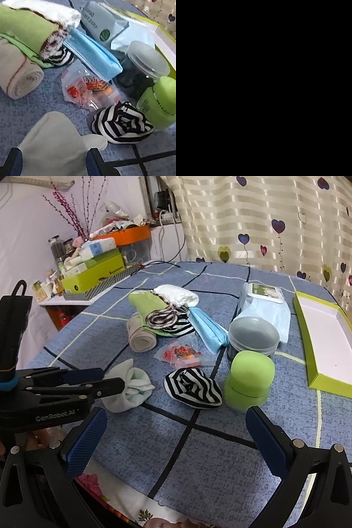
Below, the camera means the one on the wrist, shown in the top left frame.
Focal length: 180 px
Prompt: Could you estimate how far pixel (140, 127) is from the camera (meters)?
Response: 0.190 m

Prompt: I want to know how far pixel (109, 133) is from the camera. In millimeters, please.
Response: 178 mm

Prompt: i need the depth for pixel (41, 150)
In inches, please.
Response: 5.2 in

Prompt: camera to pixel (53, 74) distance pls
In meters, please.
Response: 0.222 m

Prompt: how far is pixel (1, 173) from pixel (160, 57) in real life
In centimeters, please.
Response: 25.6 cm

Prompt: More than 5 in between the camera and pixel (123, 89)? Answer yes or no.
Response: Yes

